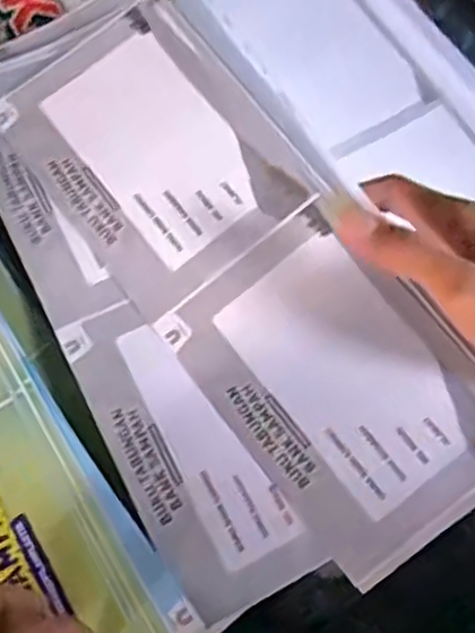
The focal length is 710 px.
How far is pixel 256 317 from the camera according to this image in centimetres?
34.6

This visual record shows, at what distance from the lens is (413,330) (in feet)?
1.099

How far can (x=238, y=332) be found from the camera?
0.346 meters

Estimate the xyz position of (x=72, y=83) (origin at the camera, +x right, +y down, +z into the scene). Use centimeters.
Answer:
(-9.0, -12.8, 38.3)

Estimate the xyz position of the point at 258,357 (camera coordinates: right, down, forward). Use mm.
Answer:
(10, 20, 343)

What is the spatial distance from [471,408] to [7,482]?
0.214 meters

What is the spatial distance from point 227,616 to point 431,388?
0.449 ft

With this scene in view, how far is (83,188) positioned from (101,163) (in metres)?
0.016

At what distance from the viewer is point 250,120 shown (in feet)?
1.209

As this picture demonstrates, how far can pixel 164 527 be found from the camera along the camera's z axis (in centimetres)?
31.9

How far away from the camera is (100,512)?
0.320 meters

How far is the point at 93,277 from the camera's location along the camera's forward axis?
357 mm

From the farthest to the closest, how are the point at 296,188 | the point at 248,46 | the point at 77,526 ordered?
the point at 248,46, the point at 296,188, the point at 77,526

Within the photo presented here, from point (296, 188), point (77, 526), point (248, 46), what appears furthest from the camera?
point (248, 46)

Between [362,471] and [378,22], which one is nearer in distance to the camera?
[362,471]

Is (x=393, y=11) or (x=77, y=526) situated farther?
(x=393, y=11)

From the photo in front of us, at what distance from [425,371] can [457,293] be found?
0.053 meters

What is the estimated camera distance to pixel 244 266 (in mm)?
351

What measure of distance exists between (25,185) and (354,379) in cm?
19.6

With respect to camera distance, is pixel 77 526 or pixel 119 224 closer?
pixel 77 526

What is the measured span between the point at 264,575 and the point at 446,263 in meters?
0.158

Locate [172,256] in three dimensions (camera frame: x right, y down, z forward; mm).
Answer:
(-33, -31, 357)

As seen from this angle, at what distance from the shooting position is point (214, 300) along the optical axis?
0.350 meters
